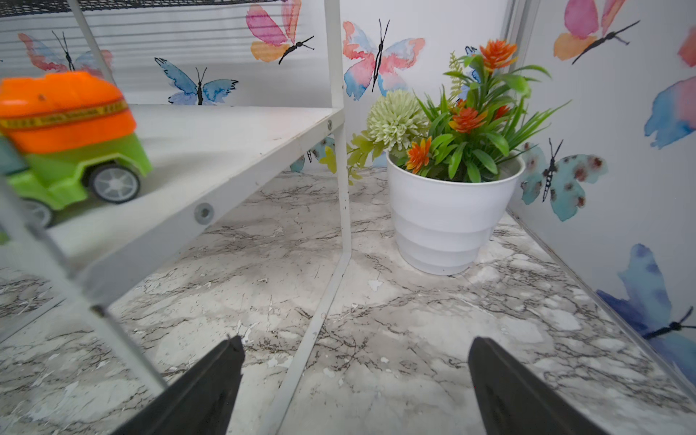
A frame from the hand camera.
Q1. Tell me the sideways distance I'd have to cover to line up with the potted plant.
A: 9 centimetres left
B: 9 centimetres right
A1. B: 9 centimetres right

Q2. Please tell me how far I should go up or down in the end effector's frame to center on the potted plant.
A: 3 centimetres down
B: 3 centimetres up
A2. B: 3 centimetres up

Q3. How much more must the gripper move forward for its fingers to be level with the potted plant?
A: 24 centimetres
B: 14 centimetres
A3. B: 14 centimetres

